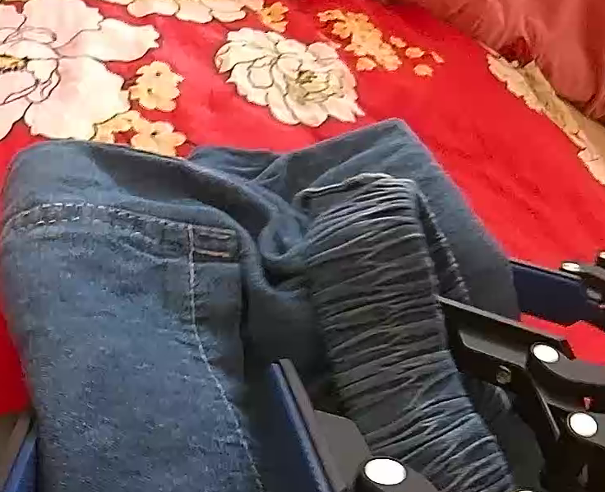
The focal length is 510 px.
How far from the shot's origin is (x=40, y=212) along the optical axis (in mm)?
127

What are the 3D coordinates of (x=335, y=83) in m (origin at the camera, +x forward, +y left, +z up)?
(0.345, -0.027, 0.112)

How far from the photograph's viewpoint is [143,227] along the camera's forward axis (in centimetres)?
13.8

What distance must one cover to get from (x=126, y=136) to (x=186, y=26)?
0.454ft

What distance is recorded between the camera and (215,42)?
0.329 meters

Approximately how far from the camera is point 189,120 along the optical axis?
0.856ft

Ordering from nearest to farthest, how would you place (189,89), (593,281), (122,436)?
1. (122,436)
2. (593,281)
3. (189,89)

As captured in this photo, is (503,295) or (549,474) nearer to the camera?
(549,474)

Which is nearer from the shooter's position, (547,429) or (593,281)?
(547,429)

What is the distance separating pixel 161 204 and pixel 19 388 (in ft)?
0.251

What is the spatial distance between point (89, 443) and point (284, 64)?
0.976 ft

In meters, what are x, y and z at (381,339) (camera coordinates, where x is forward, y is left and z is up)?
(0.140, -0.023, -0.026)

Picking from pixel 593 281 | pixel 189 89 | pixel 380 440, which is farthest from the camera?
pixel 189 89

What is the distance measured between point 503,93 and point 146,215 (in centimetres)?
43.4

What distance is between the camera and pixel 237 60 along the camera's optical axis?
0.318 metres

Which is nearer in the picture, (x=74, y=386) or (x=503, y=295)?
(x=74, y=386)

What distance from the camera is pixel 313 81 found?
1.104 feet

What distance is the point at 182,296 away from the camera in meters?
0.135

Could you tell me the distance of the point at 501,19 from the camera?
0.525 m

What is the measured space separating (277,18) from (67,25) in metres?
0.175

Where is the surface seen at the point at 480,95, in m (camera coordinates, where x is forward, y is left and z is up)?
(0.440, -0.172, 0.136)

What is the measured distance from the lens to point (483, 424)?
129mm

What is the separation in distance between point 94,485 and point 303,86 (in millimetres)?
287
